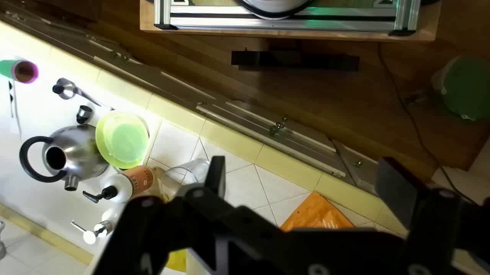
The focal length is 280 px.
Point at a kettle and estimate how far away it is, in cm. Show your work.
Pixel: (74, 160)
Opposite edges: (54, 132), (72, 190)
Span in the image = √((72 - 54)² + (190 - 132)²) = 61 px
Actual span ≈ 19.1 cm
Depth = focal length × actual span / span in the image = 280 × 19.1 / 61 = 87.7 cm
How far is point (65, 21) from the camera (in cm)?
137.9
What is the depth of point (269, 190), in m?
0.687
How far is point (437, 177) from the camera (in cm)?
141.2
